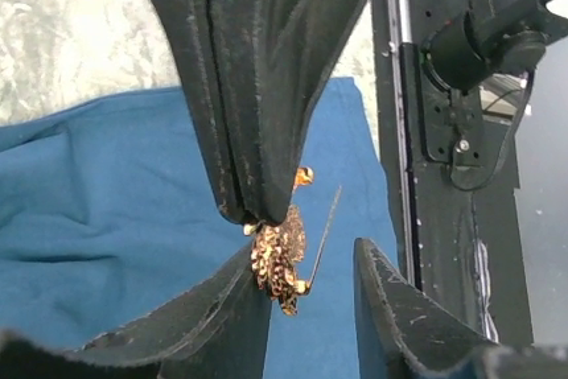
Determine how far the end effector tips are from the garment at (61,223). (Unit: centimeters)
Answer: roughly 22.6 cm
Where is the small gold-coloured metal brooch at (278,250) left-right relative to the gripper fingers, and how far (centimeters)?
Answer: Estimate: 0.7 cm to the left.
